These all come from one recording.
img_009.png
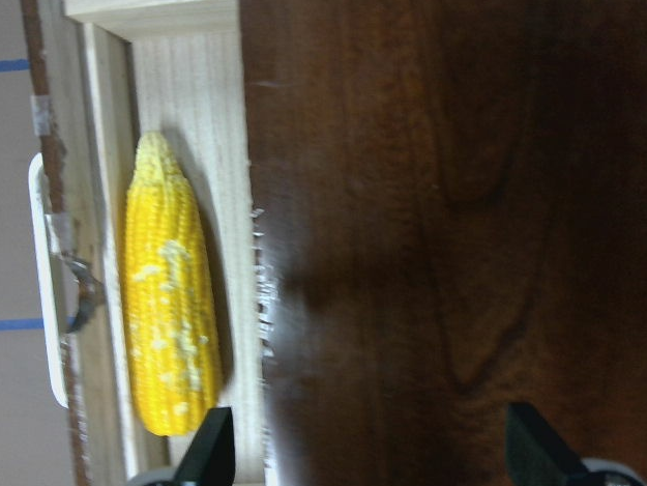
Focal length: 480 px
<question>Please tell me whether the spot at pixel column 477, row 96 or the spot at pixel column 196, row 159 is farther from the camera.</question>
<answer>I think the spot at pixel column 196, row 159.</answer>
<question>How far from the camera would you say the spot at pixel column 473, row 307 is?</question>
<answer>The depth is 9.0 inches.</answer>
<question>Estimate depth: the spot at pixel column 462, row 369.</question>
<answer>9.1 inches, roughly.</answer>
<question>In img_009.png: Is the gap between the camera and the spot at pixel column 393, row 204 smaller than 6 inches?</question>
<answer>no</answer>
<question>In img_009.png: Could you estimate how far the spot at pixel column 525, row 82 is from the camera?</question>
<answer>The depth is 8.7 inches.</answer>
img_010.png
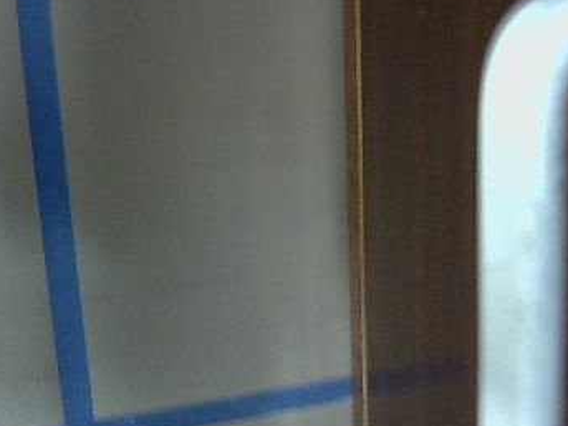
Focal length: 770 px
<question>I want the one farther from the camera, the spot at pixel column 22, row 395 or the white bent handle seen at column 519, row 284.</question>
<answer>The spot at pixel column 22, row 395 is further.</answer>
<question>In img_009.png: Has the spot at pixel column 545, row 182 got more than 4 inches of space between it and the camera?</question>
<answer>yes</answer>
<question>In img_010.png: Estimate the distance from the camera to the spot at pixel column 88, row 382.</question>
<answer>Looks like 10.5 inches.</answer>
